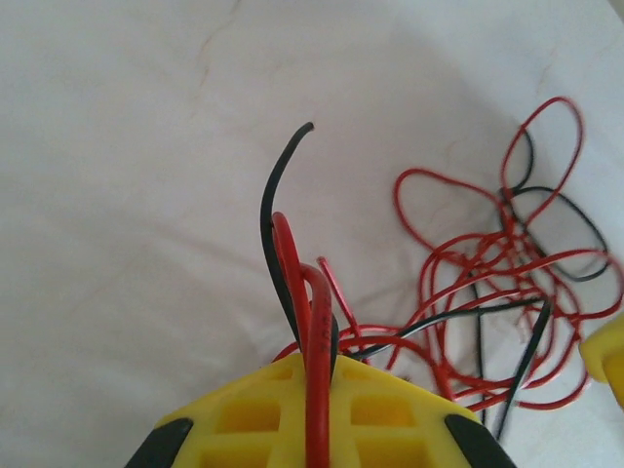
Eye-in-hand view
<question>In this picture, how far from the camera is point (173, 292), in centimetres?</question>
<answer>16.1 centimetres</answer>
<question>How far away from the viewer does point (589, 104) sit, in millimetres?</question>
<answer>369 millimetres</answer>
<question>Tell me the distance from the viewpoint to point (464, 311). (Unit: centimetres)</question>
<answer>21.6 centimetres</answer>
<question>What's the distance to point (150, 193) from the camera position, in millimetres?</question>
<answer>172 millimetres</answer>
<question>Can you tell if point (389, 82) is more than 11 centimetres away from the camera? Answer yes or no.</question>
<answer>Yes</answer>
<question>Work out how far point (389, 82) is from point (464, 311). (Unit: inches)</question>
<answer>6.2 inches</answer>
